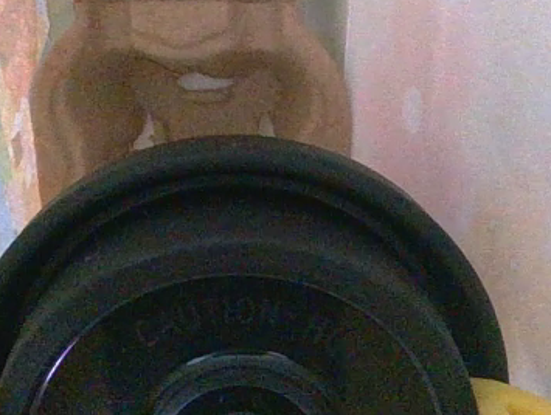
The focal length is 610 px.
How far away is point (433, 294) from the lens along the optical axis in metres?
0.095

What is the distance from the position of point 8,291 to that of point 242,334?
3.7 centimetres

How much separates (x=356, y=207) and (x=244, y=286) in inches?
0.90

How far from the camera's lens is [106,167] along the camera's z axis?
0.088 meters

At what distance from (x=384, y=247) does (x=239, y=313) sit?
2.4 centimetres

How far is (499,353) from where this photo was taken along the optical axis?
0.098m

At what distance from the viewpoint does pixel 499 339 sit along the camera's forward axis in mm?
98

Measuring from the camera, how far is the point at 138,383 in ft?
0.259

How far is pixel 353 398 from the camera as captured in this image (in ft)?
0.269

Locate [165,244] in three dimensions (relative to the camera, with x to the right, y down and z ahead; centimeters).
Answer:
(-1.4, 0.5, 7.6)

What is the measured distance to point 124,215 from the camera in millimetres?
87

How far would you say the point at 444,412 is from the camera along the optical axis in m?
0.082

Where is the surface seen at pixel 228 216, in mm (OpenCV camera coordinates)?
(-6, 1, 82)

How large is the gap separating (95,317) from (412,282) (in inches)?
1.70

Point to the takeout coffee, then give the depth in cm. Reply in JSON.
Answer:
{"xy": [230, 347], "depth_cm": 8.0}
